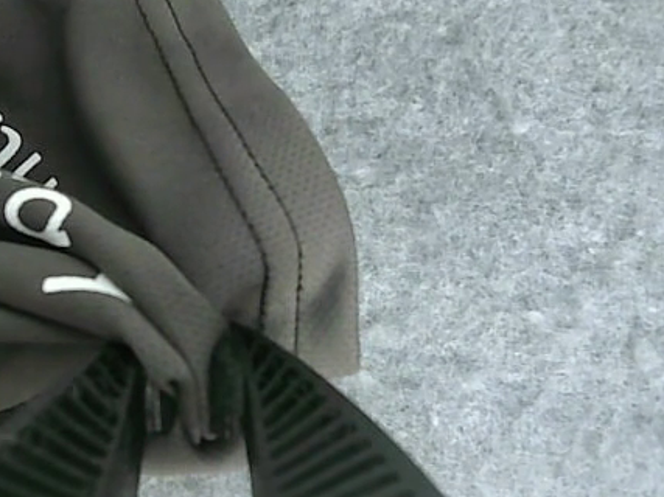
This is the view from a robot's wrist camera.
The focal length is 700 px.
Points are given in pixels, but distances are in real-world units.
Now find how far point x=419, y=306 is from point x=8, y=323. A rough figure will do. -> 4 inches
Tell me how far into the scene point x=456, y=255 sits, measured from the camera. A rough figure will do. -> 7 inches
Distance from point x=450, y=351 to point x=447, y=129? A rough figure will do. -> 2 inches
What's the as-the-crow-flies distance from point x=20, y=275 to point x=456, y=255? A rough figure will do. -> 4 inches
Range to point x=599, y=0? A rough figure will do. -> 7 inches
